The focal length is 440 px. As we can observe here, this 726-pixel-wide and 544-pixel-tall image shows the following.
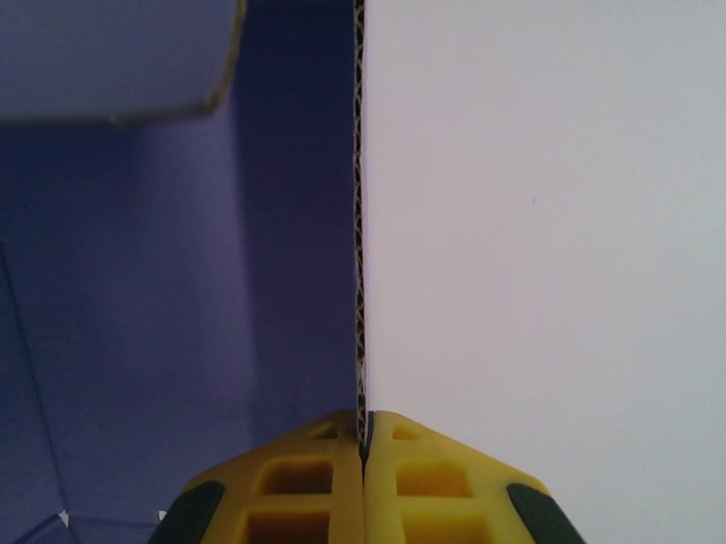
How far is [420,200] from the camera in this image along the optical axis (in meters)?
0.451

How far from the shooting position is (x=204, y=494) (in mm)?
61

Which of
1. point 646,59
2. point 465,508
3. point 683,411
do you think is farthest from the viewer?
point 683,411

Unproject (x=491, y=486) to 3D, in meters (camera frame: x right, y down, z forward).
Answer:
(0.018, 0.031, 0.063)

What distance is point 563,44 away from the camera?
14.58 inches

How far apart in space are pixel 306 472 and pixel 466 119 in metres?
0.396

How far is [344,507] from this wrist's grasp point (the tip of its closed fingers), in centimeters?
3.5

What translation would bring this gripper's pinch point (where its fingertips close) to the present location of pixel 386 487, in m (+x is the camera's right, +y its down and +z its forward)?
(0.002, -0.005, -0.031)

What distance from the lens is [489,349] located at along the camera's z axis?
0.483 m

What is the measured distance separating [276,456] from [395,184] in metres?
0.402

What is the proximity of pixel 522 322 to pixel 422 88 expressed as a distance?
0.834 feet

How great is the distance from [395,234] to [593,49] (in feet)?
0.788

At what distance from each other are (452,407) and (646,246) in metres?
0.270

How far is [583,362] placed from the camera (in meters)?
0.453

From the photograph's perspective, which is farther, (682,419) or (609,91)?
(682,419)

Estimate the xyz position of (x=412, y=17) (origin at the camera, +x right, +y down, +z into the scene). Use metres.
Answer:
(0.042, -0.229, 0.397)

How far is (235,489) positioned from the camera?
63 millimetres

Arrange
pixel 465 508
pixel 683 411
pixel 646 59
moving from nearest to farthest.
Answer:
pixel 465 508 < pixel 646 59 < pixel 683 411

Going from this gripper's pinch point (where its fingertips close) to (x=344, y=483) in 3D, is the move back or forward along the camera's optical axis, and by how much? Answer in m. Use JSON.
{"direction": "back", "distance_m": 0.029}

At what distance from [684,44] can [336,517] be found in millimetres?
442

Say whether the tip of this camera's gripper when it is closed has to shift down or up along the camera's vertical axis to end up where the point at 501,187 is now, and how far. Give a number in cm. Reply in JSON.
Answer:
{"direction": "up", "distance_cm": 11.6}

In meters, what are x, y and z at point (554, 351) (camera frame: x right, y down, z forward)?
(0.197, 0.084, 0.460)

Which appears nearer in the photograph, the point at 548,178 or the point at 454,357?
the point at 548,178

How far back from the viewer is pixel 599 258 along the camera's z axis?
41.6 centimetres

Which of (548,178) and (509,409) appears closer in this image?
(548,178)

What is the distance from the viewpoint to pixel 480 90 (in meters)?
0.400

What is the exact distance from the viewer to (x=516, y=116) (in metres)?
0.398
